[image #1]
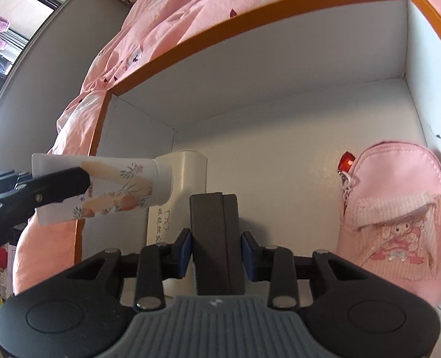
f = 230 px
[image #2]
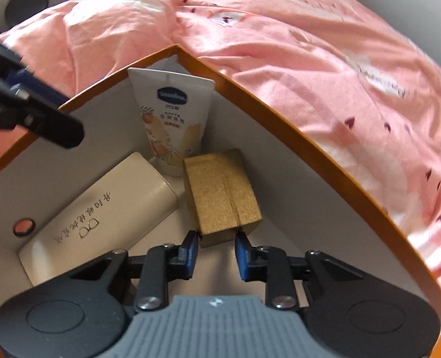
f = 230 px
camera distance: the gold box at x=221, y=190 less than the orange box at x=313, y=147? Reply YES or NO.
NO
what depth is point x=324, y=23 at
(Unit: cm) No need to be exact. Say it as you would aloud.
thirty-seven centimetres
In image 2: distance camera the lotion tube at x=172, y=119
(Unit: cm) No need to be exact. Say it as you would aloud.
sixteen centimetres
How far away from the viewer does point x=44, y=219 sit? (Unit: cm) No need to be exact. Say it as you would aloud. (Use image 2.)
sixteen centimetres
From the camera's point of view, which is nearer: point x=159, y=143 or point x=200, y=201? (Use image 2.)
point x=200, y=201
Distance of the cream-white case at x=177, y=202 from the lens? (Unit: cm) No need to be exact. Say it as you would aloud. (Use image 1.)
twenty-four centimetres
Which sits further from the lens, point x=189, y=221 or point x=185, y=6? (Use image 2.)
point x=185, y=6
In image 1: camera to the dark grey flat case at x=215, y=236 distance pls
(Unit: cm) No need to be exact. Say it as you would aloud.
thirteen centimetres
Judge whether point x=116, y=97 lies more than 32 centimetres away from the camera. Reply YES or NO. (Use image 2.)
NO
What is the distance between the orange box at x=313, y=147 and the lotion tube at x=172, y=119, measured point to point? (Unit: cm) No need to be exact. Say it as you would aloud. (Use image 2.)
ten centimetres
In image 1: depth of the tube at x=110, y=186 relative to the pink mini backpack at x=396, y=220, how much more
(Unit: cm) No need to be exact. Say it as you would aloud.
four centimetres
